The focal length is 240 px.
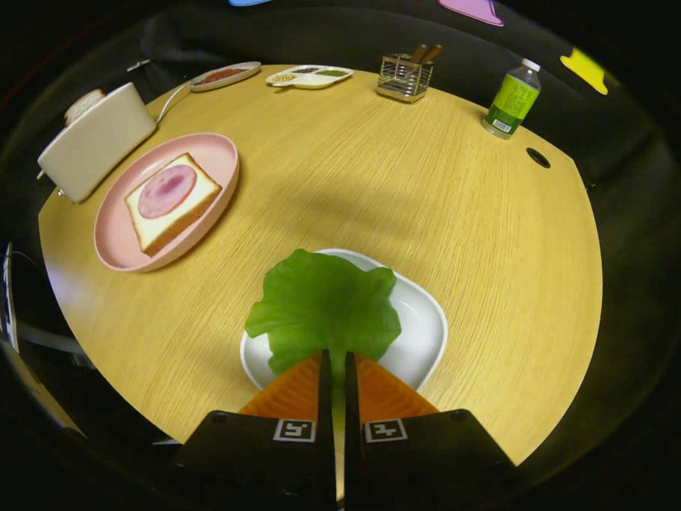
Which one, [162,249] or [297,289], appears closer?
[297,289]

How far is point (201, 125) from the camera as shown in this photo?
33.1 cm

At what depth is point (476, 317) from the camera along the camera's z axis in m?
0.188

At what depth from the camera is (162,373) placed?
16.6 cm

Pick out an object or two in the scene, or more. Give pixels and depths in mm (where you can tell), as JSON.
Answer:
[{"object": "wire caddy", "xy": [405, 77]}, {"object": "green bottle", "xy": [512, 99]}, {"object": "cream toaster", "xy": [95, 142]}, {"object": "white tray", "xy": [426, 328], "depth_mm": 181}, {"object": "pink plate", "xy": [116, 240]}, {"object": "leafy greens", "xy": [323, 308], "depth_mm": 167}]

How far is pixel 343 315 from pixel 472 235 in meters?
0.163

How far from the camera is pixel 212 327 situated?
18.9 cm

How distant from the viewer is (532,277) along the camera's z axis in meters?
0.202

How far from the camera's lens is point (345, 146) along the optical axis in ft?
0.932

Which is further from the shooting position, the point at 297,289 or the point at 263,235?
the point at 263,235

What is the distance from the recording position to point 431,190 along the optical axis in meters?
0.252

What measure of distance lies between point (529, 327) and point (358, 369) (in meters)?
0.184

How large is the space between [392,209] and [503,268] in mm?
135

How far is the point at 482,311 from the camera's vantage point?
190mm

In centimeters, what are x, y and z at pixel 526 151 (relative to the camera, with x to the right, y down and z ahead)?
(33.2, -21.8, 30.4)

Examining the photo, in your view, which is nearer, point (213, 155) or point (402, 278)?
point (402, 278)

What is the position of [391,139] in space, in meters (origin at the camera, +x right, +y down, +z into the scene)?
(0.069, -0.181, 0.293)

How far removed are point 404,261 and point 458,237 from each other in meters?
0.068
